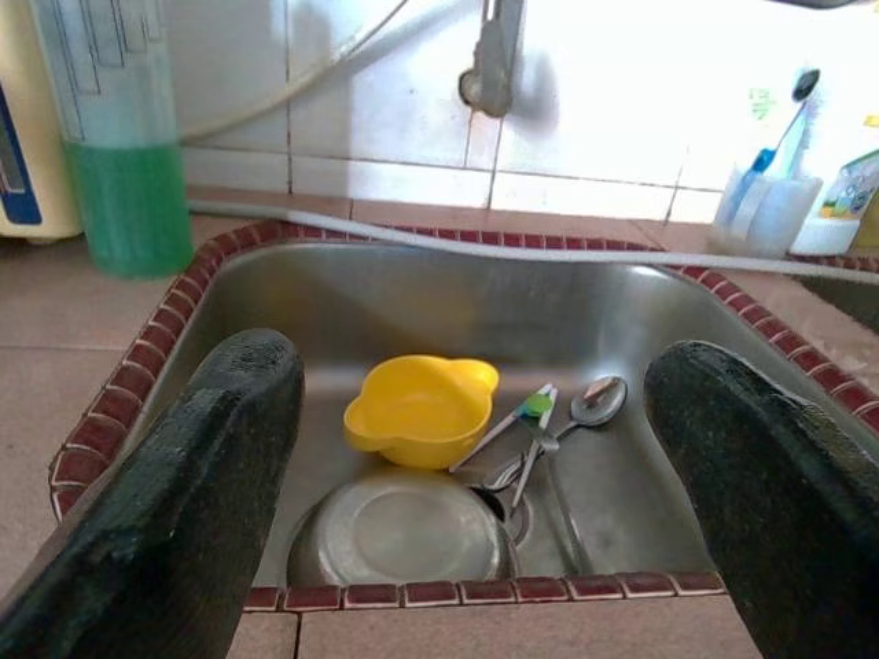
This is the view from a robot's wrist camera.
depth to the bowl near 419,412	42.9 centimeters
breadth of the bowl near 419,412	10.3 centimeters
